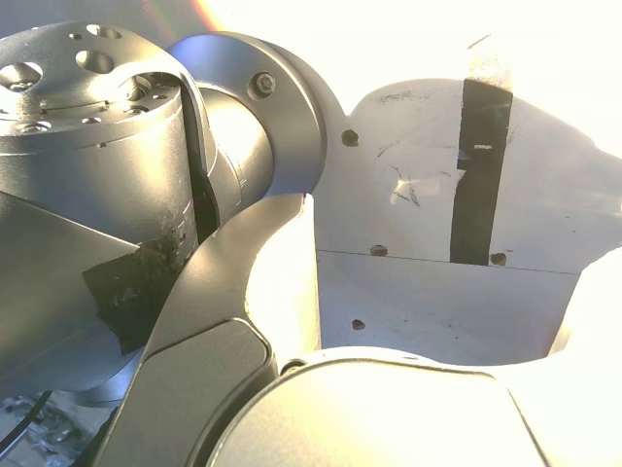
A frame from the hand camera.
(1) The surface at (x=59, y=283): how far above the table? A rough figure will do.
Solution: roughly 14 cm
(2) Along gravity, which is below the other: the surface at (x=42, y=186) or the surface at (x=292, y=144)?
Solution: the surface at (x=292, y=144)
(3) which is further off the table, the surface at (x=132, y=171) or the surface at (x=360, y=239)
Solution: the surface at (x=132, y=171)
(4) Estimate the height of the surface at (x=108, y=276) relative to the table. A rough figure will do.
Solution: roughly 13 cm
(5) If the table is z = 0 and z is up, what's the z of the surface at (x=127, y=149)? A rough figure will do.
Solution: roughly 12 cm
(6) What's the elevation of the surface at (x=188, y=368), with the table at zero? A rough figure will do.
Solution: roughly 15 cm
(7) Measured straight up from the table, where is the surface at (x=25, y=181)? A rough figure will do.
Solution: roughly 13 cm
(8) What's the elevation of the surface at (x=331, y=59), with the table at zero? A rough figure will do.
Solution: roughly 0 cm
